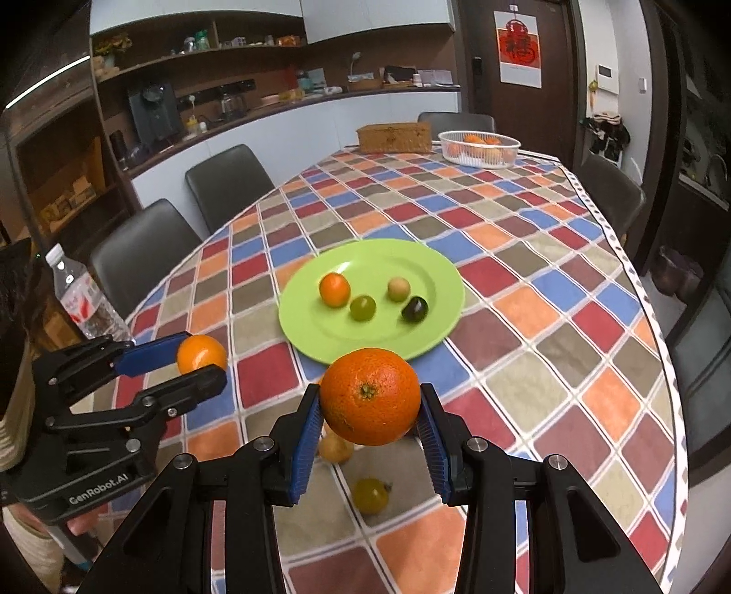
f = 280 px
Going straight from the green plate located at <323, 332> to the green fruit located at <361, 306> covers 51mm.
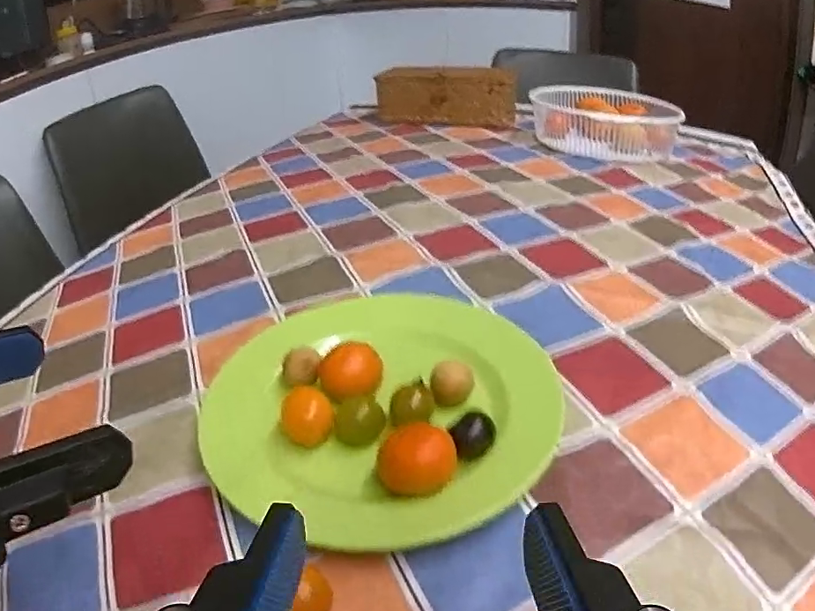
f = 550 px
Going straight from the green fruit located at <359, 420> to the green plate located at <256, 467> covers 64mm.
